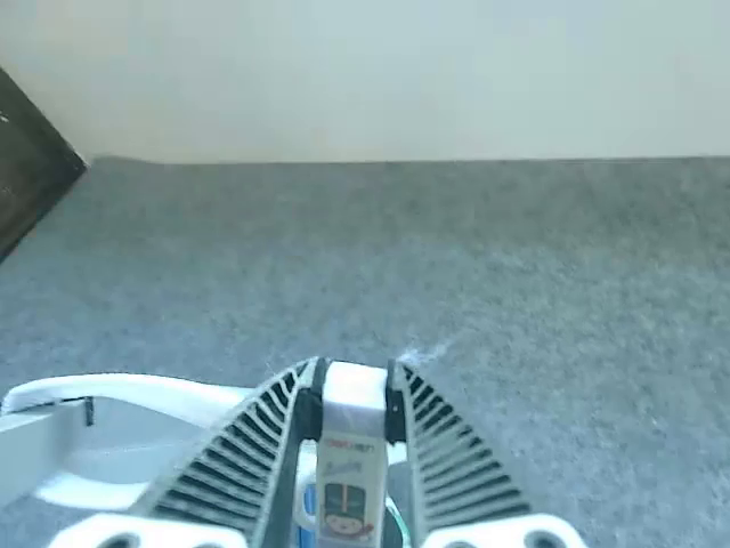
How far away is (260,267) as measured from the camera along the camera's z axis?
47.4 cm

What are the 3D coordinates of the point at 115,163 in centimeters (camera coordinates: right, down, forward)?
(-34.0, -14.3, 66.6)

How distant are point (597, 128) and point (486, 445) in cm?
41.2

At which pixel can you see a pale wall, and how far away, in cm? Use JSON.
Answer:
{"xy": [365, 69], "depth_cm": 46.2}

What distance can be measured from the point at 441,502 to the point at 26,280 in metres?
0.612

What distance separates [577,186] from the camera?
436 millimetres

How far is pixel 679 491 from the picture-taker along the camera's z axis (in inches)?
10.89

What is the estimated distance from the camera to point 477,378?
0.348m

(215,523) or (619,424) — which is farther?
(619,424)

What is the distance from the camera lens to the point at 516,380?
0.340m

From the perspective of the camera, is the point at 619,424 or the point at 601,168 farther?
the point at 601,168

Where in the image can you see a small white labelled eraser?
(345,485)

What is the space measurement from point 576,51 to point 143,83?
43.7 cm

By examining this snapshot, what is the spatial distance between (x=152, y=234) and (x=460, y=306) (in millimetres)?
349

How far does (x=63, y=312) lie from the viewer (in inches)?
19.93

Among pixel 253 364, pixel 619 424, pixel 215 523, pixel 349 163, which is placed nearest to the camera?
pixel 215 523

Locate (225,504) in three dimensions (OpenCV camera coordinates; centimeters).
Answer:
(-2.5, 3.7, 8.3)

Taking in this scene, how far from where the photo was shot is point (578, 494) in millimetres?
288

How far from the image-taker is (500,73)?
42.9cm
